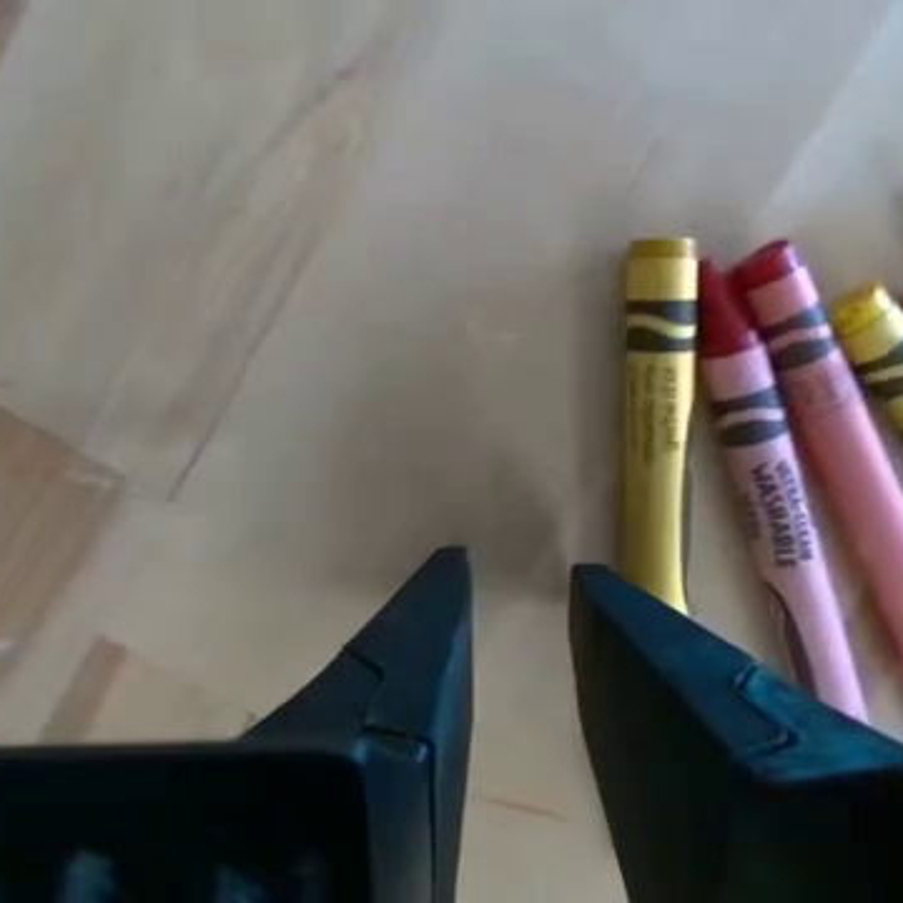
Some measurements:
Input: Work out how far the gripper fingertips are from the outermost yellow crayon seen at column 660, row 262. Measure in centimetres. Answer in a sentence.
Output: The outermost yellow crayon seen at column 660, row 262 is located 4.5 cm from the end effector's fingertips.
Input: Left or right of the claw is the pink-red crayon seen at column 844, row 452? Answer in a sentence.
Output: To reach the pink-red crayon seen at column 844, row 452, the hand has to go right.
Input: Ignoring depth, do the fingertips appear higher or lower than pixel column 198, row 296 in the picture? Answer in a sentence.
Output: In the picture, the fingertips appear lower than pixel column 198, row 296.
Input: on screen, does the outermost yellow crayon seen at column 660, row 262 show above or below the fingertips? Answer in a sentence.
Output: In the picture, the outermost yellow crayon seen at column 660, row 262 is above the fingertips.
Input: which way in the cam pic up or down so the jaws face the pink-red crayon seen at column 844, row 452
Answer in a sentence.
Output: In the camera picture, the jaws need to travel toward the pink-red crayon seen at column 844, row 452 by going up.
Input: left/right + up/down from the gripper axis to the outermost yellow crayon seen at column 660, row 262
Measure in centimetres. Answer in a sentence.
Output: To line the gripper up with the outermost yellow crayon seen at column 660, row 262 in its own frame, it should move 1.4 cm right and 4.2 cm up.
